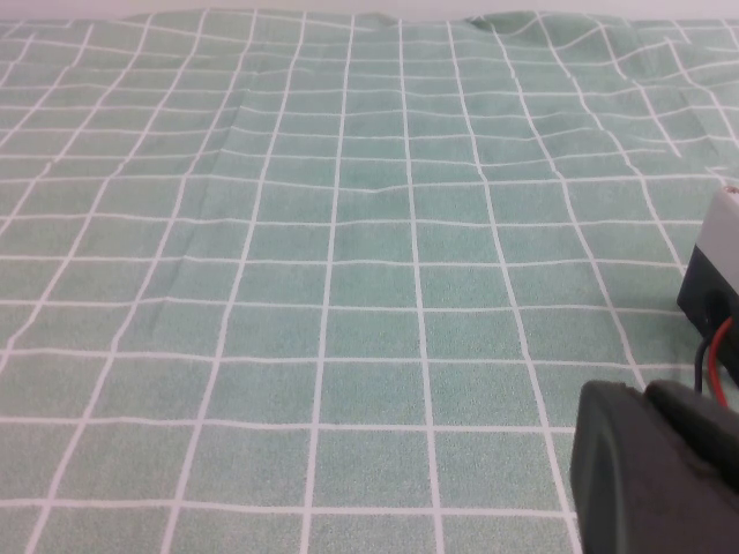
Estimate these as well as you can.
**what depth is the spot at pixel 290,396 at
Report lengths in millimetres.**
311 millimetres

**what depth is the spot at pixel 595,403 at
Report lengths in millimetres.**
107 millimetres

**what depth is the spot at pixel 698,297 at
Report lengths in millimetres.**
342 millimetres

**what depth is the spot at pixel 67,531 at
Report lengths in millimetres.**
258 millimetres

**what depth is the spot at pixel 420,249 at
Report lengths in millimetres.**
400 millimetres

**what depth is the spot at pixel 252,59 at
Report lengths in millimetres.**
639 millimetres

